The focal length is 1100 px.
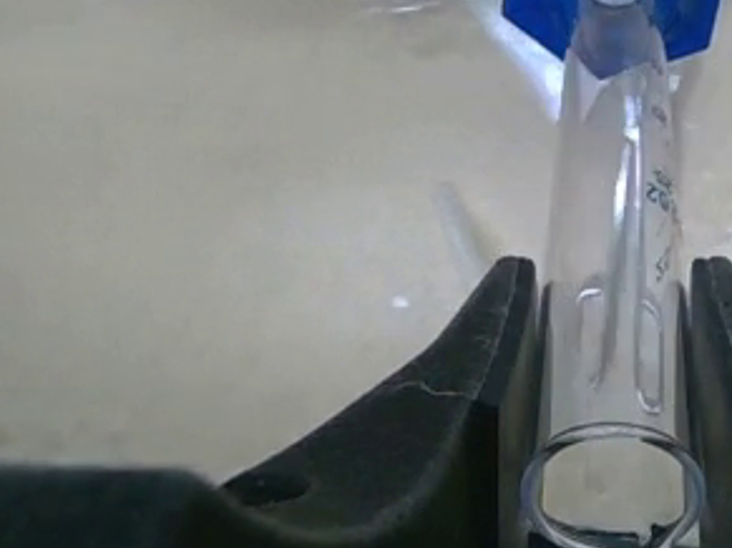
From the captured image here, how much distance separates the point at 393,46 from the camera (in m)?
0.429

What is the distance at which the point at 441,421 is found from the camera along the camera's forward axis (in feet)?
0.298

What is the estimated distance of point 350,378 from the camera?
48.7 centimetres

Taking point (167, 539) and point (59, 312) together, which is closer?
point (167, 539)

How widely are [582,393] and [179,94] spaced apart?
1.240ft

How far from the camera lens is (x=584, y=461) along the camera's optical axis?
0.390 feet

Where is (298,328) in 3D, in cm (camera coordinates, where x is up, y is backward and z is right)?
(-2.2, -48.9, -2.6)

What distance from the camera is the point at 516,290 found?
5.00 inches

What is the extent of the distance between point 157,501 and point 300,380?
0.459 m

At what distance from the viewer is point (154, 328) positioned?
1.704 ft

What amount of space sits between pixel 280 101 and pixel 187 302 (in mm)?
104

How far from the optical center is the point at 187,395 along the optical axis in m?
0.525

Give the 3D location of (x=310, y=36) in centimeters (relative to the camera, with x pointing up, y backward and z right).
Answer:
(9.4, -44.2, -2.1)

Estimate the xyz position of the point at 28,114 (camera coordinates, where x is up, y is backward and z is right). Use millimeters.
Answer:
(70, -510, -141)

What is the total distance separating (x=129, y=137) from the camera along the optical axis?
1.616ft

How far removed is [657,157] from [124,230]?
14.87 inches

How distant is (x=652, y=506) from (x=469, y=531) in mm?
45

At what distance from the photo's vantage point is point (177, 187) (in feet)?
1.609

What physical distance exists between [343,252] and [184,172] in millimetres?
76
